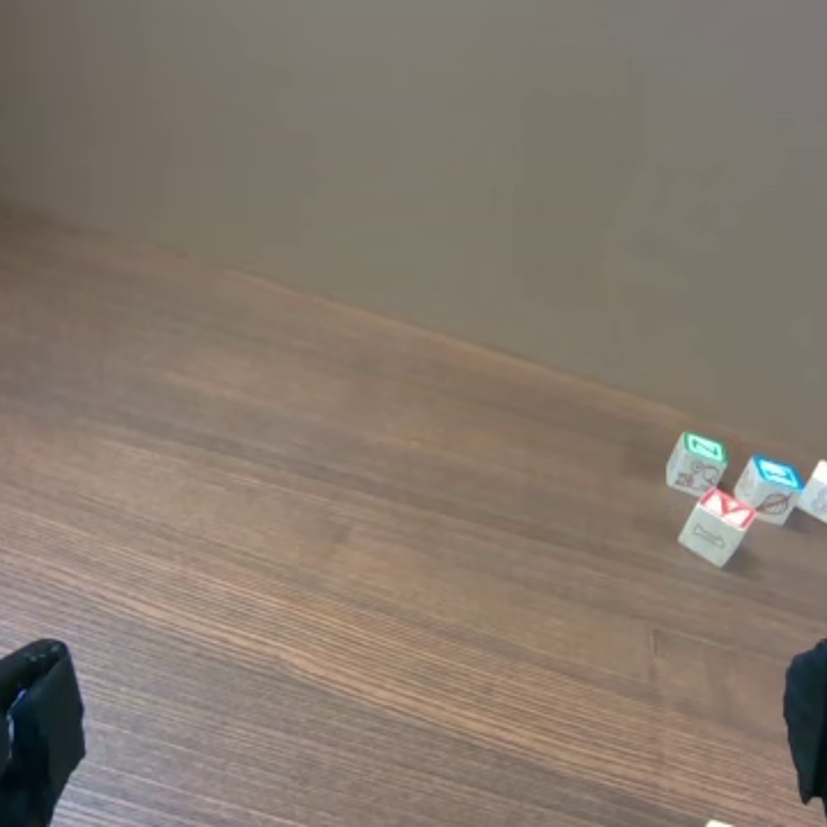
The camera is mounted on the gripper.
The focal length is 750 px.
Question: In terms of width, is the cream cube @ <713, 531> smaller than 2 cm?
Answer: no

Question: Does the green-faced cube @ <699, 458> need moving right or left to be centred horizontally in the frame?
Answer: left

